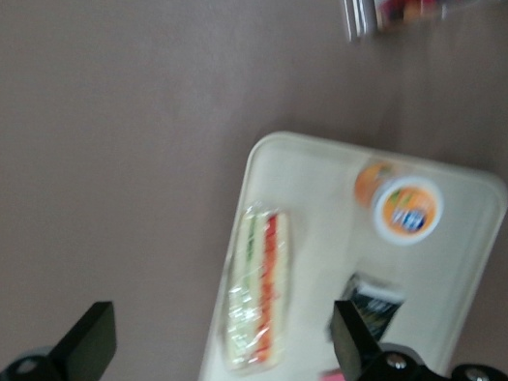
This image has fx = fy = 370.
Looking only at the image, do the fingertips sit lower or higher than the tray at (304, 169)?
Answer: Lower
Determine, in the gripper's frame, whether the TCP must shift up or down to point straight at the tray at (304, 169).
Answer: Up
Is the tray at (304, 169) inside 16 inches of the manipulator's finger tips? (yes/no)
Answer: Yes
